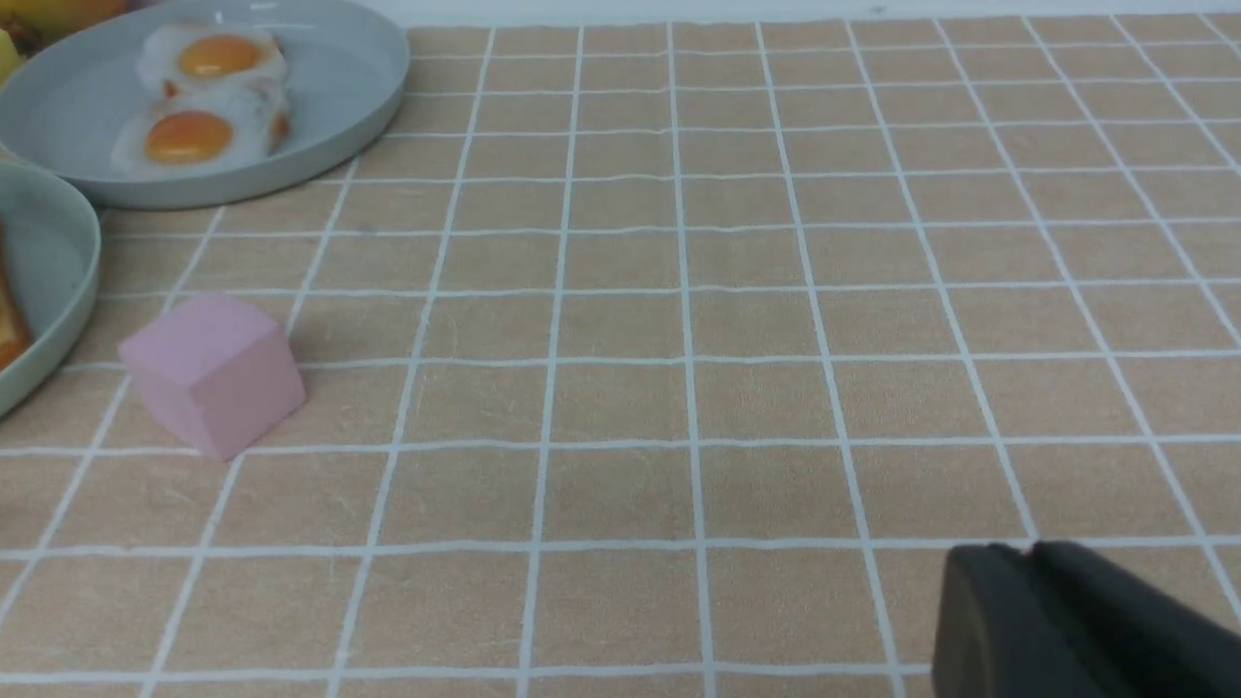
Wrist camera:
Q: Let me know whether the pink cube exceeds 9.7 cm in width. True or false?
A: false
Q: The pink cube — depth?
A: 29 cm
